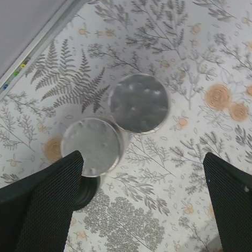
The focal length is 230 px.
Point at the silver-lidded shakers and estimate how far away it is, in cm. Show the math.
Pixel: (139, 102)
Endpoints: (130, 75), (149, 133)
Size in pixels = sqrt((149 - 130)**2 + (133 - 75)**2) = 61 px
Physical size ~ 5.4 cm
Depth = focal length * physical size / size in pixels = 230 * 5.4 / 61 = 20.4 cm
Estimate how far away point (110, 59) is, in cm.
35.1
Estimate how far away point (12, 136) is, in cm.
36.4
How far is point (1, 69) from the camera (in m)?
0.368
